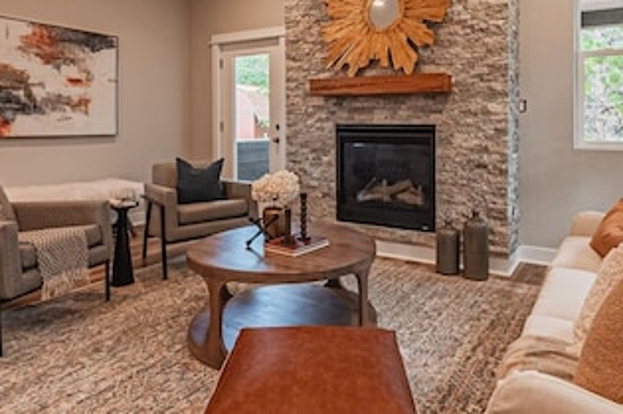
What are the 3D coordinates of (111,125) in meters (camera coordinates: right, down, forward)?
(-2.04, -0.91, 5.10)

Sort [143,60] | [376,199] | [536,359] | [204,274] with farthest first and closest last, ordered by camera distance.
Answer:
[143,60] → [376,199] → [204,274] → [536,359]

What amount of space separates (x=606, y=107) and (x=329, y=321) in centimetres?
271

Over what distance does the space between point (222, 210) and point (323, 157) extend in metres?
1.05

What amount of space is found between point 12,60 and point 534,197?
15.2 ft

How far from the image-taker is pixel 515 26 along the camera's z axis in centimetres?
342

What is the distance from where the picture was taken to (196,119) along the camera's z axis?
19.3 feet

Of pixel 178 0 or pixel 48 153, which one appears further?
pixel 178 0

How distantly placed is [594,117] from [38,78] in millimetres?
4862

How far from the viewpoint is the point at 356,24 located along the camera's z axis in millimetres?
3887

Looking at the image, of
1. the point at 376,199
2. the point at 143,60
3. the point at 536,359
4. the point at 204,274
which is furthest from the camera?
the point at 143,60

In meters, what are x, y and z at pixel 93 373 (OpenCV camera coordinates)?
(-0.96, 0.71, 2.42)

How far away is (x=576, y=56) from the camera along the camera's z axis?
340cm

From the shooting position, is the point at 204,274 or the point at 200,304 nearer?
the point at 204,274

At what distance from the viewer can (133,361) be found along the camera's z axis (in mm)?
2511

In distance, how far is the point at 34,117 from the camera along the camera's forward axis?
452 centimetres

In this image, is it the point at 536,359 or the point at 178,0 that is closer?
the point at 536,359

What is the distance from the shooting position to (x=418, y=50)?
368cm

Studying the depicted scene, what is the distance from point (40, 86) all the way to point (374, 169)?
3.16 metres

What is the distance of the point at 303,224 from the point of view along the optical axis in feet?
8.79

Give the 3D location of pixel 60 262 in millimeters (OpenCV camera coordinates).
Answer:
(-1364, 259, 2881)

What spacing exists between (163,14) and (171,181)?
96.3 inches

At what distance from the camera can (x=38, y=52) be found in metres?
4.43
